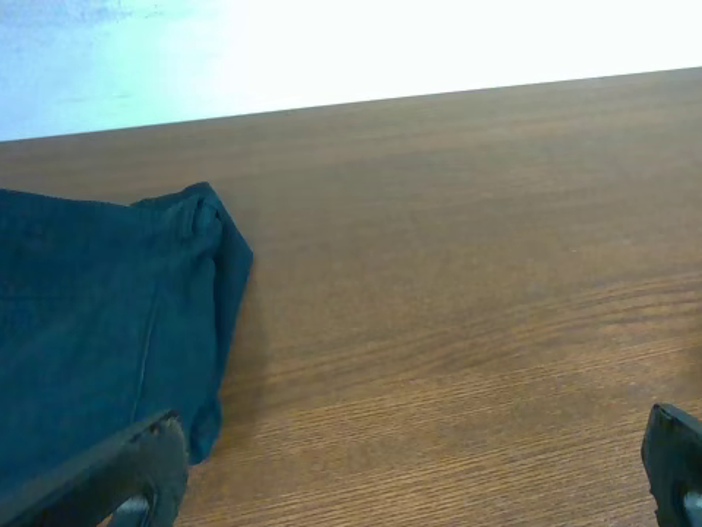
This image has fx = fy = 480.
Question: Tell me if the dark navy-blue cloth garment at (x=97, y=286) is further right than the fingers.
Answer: no

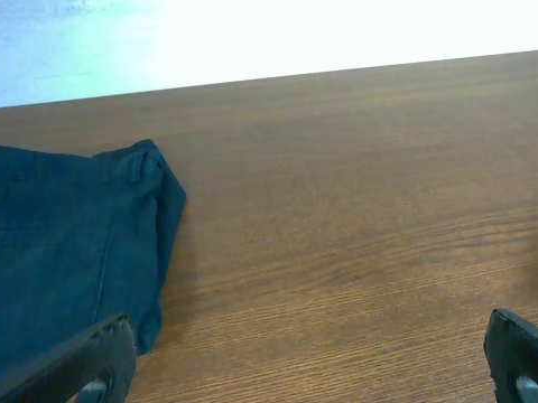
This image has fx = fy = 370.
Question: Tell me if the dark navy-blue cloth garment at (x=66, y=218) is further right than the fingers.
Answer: no

